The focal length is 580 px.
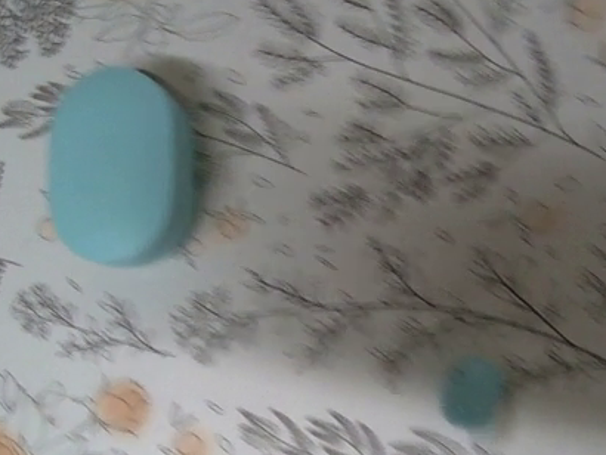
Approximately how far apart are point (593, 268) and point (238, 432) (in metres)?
0.121

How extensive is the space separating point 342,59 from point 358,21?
14 millimetres

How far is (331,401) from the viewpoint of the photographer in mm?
177

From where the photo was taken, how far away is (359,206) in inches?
7.24

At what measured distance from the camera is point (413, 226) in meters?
0.180

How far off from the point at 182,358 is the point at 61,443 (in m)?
0.051

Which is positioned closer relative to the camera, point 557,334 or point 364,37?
point 557,334

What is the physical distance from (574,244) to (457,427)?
6.6cm

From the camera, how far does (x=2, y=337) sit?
200 mm

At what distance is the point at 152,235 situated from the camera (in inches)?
6.66

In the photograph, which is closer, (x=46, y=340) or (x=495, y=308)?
(x=495, y=308)

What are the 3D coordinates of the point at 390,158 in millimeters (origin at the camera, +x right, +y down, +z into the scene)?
(28, -21, 184)

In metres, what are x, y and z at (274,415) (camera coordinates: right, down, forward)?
(-0.009, 0.060, 0.179)

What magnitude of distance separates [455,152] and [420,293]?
0.149 feet

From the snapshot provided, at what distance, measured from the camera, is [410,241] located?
0.589 ft

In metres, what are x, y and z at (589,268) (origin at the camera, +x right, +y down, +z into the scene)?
(0.086, 0.012, 0.168)

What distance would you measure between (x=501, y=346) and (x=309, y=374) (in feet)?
0.196

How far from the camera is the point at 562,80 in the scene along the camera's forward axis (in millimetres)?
178

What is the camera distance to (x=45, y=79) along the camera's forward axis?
0.692ft

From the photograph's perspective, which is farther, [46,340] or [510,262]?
[46,340]

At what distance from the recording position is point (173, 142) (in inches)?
6.80
